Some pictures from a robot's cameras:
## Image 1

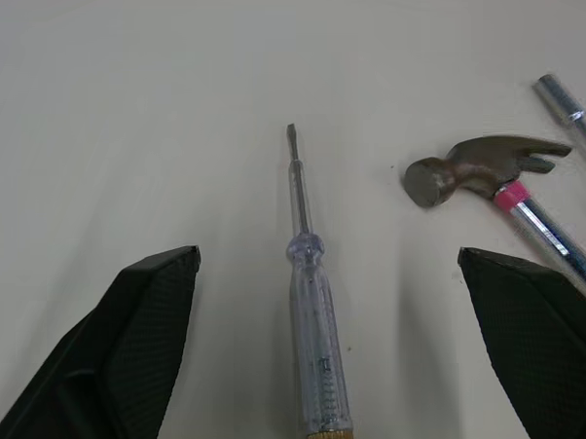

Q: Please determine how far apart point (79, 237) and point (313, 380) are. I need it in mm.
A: 92 mm
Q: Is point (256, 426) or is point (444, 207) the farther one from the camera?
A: point (444, 207)
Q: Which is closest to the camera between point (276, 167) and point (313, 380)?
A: point (313, 380)
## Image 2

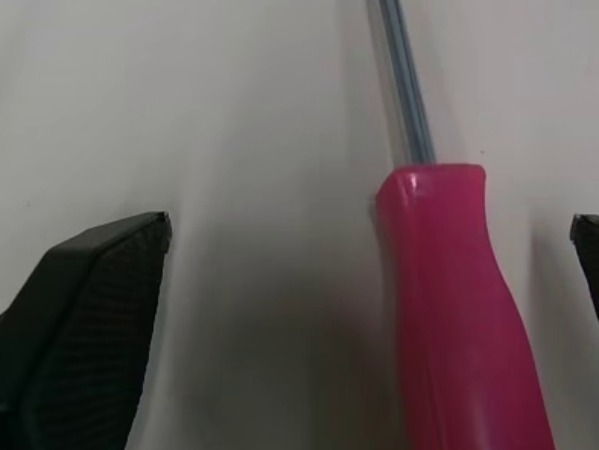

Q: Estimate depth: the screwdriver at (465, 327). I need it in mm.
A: 90 mm
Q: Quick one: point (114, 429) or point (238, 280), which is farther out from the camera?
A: point (238, 280)
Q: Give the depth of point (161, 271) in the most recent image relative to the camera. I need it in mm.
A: 102 mm
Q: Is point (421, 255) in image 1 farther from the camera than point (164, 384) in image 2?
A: yes
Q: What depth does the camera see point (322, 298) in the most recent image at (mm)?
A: 103 mm
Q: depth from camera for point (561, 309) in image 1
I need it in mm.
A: 65 mm
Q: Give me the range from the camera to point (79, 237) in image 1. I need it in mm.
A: 131 mm
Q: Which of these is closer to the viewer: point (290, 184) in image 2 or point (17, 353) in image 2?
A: point (17, 353) in image 2
